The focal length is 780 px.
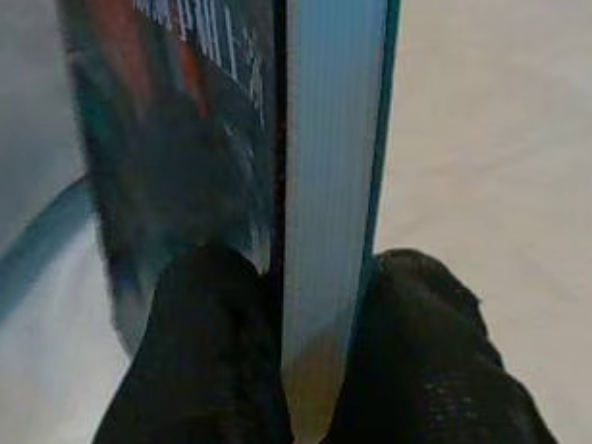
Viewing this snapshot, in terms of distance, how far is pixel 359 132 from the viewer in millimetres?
69

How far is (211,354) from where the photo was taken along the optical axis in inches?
2.75

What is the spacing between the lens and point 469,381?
6.8 centimetres

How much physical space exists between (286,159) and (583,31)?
1.610 feet

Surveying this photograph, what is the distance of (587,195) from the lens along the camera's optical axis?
0.388 meters

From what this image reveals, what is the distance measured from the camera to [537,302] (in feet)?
1.105

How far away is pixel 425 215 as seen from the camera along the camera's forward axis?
1.246 feet

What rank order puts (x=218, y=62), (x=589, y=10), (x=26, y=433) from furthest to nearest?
(x=589, y=10)
(x=26, y=433)
(x=218, y=62)

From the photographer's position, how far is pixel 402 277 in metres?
0.081

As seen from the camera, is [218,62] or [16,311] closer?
[218,62]

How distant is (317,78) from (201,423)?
30mm

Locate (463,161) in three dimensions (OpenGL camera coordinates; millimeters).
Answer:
(86, 31, -411)

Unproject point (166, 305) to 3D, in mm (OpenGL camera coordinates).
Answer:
(-13, -9, -79)

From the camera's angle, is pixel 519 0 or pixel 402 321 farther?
pixel 519 0

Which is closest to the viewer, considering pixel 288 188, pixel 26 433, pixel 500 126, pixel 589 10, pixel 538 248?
pixel 288 188

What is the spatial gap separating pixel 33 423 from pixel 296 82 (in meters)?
0.263

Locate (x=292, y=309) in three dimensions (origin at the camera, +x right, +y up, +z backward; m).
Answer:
(0.000, -0.008, -0.076)

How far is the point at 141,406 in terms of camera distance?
0.066m

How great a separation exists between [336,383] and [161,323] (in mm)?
19

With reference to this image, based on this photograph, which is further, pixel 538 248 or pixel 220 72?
pixel 538 248

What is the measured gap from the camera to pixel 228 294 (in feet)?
0.257

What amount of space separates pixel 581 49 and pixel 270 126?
46.6cm
